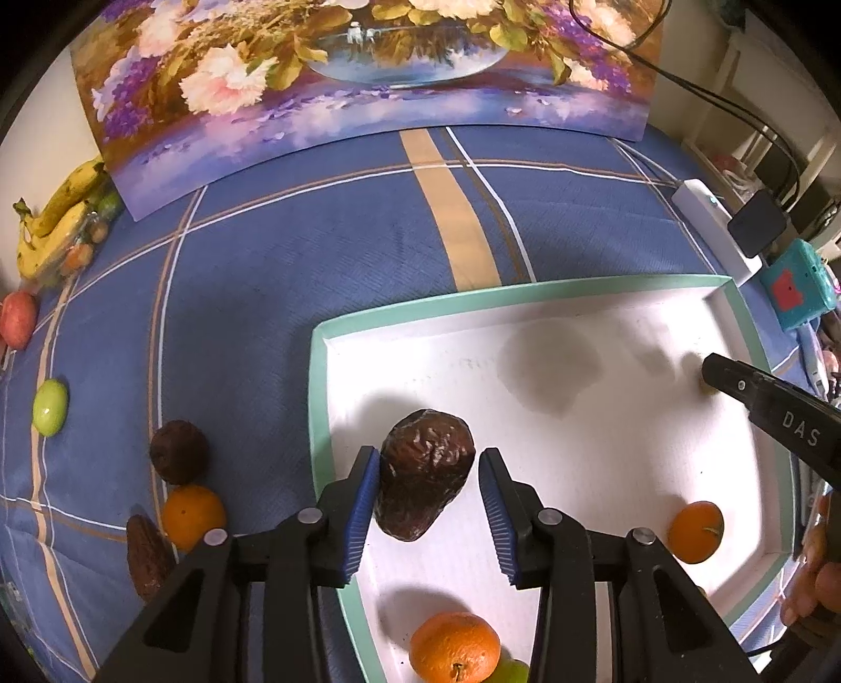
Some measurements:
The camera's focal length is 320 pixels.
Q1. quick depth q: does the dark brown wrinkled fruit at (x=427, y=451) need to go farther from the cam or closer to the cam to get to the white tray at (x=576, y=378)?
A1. Farther.

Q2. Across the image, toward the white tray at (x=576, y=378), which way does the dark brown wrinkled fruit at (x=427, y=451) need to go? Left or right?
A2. Right.

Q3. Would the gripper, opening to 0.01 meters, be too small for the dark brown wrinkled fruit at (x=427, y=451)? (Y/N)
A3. Y.

